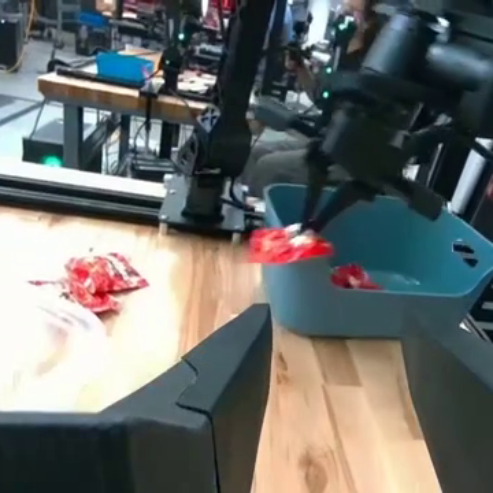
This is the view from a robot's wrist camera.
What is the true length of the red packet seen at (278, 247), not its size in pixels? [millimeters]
I make the red packet seen at (278, 247) about 75 mm.
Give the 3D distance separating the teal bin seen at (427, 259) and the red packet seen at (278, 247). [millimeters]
Approximately 272 mm.
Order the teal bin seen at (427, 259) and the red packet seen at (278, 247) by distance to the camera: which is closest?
The red packet is closer to the camera.
